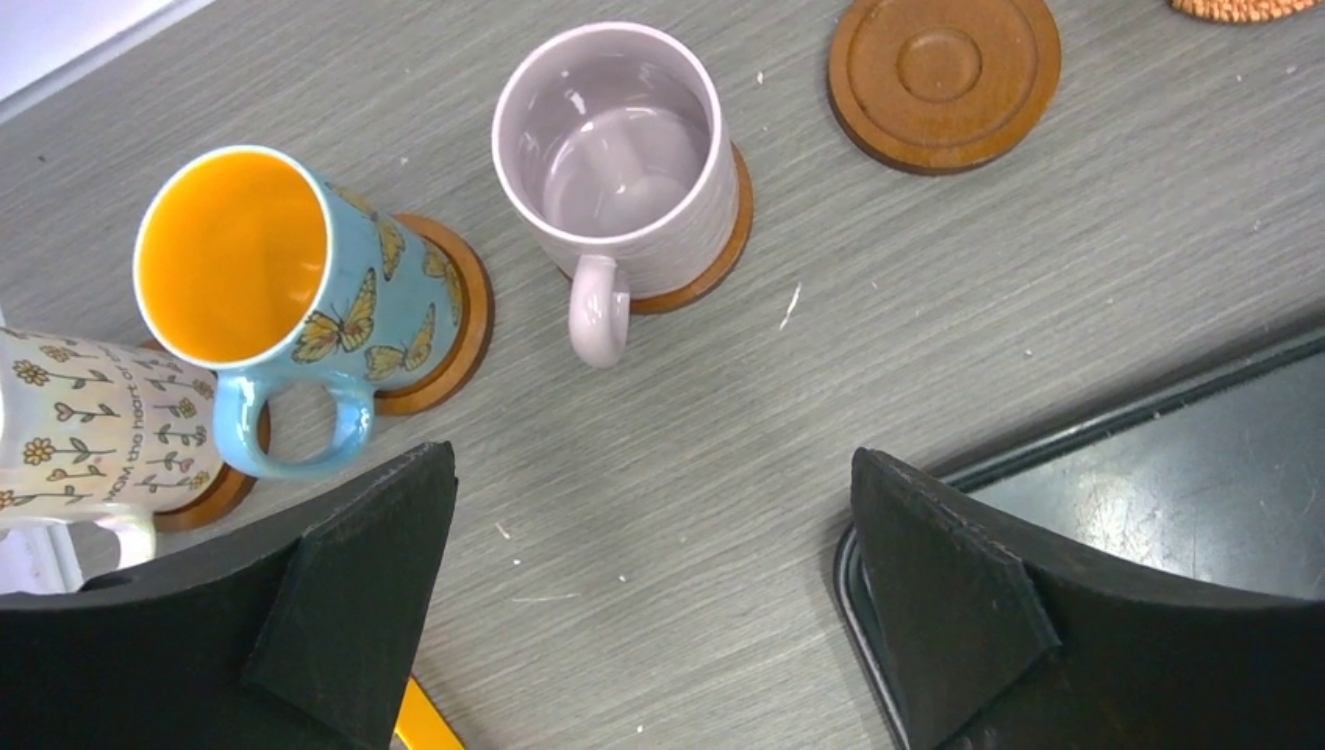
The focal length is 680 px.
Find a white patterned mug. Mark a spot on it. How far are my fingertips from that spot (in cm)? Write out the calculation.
Where the fingertips would meet: pixel (650, 460), depth ≈ 14.9 cm
White patterned mug: pixel (108, 452), depth ≈ 29.4 cm
Ahead = object depth − fingertip depth = 29.4 − 14.9 = 14.5 cm
Right of the fingertips ≈ -24.1 cm
Down from the fingertips ≈ 1.4 cm
Distance = √(ahead² + right² + down²) = √(14.5² + (-24.1)² + 1.4²) = 28.2 cm
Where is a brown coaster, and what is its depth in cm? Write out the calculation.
Location: (946, 66)
Edge pixels: (830, 87), (1055, 87)
Size in pixels = 1055 − 830 = 225 px
Physical size ≈ 10.6 cm
Depth = focal length × physical size ÷ size in pixels = 680 × 10.6 ÷ 225 = 32.0 cm
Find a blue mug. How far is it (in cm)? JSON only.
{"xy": [291, 288], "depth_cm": 31.8}
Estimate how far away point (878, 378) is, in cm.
32.9
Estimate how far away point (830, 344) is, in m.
0.334
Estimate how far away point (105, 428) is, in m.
0.291
